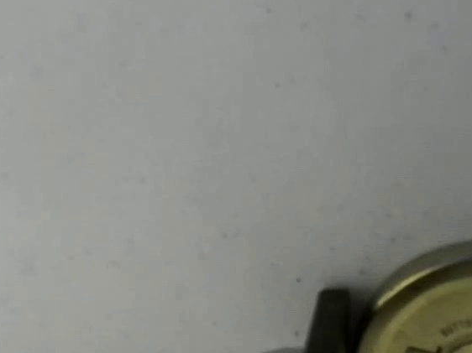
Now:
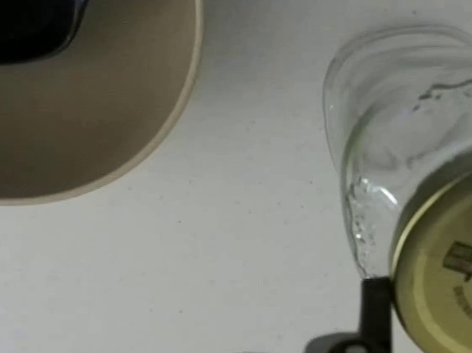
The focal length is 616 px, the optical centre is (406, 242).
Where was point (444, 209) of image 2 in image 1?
moved
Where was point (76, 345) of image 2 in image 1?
out of view
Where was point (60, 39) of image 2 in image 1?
out of view
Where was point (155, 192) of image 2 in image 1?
out of view
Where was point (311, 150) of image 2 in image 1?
out of view
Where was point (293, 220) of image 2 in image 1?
out of view
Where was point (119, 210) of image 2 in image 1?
out of view
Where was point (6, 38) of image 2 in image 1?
out of view
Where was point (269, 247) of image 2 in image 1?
out of view
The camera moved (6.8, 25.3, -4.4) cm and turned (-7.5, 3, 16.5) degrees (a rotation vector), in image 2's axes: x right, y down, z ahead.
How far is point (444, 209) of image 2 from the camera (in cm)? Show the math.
In image 1: it moved, so can't triangulate
Estimated depth ≈ 15.0 cm
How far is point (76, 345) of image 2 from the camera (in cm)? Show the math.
In image 1: out of view, so can't triangulate
Estimated depth ≈ 33.9 cm
